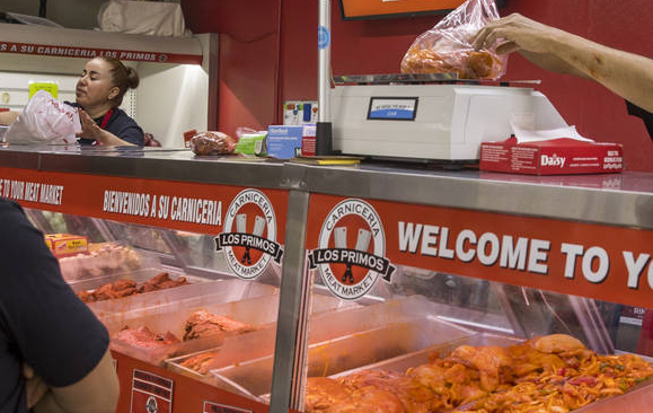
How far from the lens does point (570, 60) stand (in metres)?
2.03

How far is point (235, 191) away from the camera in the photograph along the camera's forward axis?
88.0 inches

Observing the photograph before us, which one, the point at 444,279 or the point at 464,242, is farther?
the point at 444,279

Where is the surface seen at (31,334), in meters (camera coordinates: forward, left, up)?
(1.28, 0.40, -0.17)

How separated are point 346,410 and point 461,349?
41 centimetres

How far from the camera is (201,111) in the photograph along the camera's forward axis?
843 cm

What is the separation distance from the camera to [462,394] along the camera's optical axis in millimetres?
2130

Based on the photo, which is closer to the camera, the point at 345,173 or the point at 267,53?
the point at 345,173

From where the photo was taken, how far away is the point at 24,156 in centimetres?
316

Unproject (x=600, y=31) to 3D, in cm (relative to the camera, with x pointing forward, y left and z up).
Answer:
(566, -151, 97)

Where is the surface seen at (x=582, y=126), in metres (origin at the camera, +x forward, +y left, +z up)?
(5.74, -1.44, 0.45)

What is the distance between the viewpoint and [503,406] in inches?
78.4

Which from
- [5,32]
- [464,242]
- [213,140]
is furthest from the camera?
[5,32]

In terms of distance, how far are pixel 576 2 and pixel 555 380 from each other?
4.10 metres

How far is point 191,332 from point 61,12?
742 centimetres

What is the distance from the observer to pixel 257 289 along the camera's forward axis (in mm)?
2800

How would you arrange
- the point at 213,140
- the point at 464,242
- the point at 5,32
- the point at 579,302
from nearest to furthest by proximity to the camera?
the point at 464,242
the point at 579,302
the point at 213,140
the point at 5,32

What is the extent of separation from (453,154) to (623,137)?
153 inches

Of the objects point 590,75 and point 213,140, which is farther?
point 213,140

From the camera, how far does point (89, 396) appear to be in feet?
4.51

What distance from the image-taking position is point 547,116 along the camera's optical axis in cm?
212

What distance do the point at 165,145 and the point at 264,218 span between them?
6778mm

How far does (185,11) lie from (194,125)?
1058mm
